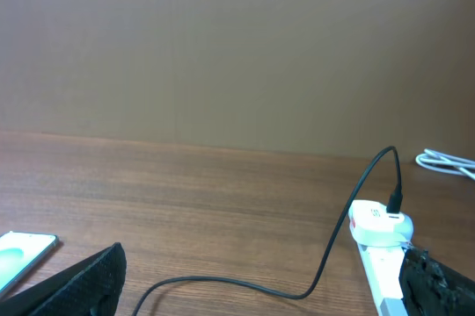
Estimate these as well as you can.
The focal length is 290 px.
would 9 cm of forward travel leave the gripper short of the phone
yep
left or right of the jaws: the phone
left
